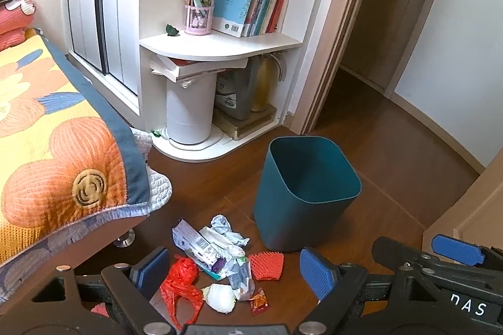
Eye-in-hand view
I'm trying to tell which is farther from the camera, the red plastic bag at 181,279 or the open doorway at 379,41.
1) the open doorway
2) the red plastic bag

1

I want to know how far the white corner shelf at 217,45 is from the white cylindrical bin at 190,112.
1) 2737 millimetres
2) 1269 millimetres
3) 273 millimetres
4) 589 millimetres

3

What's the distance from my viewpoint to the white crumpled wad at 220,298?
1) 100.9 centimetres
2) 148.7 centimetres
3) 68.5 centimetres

3

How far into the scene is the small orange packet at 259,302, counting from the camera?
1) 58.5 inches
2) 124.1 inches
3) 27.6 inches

3

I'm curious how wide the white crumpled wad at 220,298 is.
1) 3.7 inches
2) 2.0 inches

1

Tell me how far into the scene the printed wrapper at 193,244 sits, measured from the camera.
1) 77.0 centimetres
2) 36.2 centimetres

1

